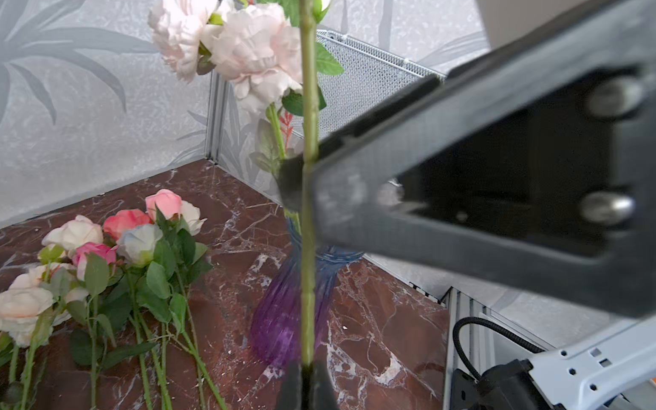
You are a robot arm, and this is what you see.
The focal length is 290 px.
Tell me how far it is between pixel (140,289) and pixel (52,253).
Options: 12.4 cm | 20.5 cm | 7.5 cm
12.4 cm
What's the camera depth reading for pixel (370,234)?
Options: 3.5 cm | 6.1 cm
6.1 cm
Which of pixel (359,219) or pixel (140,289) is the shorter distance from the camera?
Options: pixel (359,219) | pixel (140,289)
pixel (359,219)
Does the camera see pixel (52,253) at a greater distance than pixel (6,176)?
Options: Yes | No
No
